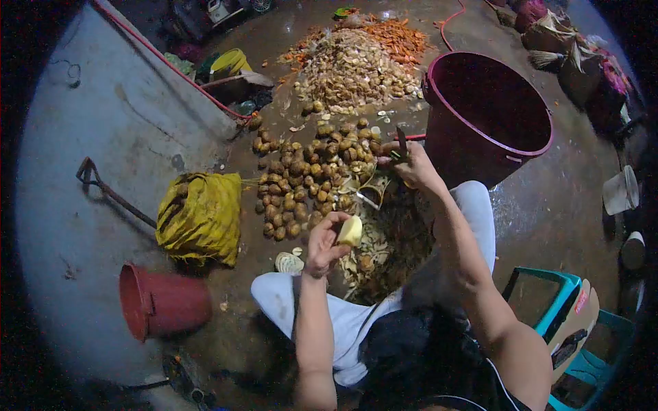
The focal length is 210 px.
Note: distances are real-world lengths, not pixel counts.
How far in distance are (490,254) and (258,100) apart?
163.1 cm

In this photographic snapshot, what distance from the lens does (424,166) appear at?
0.355 metres

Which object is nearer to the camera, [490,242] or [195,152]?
[490,242]

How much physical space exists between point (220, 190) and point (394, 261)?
88.4 cm

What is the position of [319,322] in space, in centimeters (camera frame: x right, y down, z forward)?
(-3.7, 24.4, 38.4)

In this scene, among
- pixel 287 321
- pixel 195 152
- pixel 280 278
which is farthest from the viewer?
pixel 195 152

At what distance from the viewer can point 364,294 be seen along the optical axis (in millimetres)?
870

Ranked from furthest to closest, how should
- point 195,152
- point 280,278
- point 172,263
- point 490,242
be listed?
point 195,152 → point 172,263 → point 280,278 → point 490,242

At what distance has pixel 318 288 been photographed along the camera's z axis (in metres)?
0.393

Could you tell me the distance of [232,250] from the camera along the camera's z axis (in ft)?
3.323

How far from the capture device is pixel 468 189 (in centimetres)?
39.9

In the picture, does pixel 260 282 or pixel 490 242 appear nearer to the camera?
pixel 490 242

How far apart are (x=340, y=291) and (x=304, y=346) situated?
1.934 ft

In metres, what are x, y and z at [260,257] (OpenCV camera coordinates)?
(-0.415, 0.286, 1.057)

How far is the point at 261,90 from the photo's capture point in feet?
4.491

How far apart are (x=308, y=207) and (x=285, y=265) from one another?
0.316 meters

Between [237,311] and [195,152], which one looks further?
[195,152]

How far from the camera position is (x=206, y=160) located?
1216 millimetres

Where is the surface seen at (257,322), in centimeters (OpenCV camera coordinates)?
(-46.4, 68.7, 101.7)

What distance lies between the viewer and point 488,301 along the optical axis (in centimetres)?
25.1

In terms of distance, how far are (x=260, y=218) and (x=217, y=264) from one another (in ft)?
1.202

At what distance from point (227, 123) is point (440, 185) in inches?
56.11

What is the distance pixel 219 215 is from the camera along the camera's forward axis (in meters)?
0.891
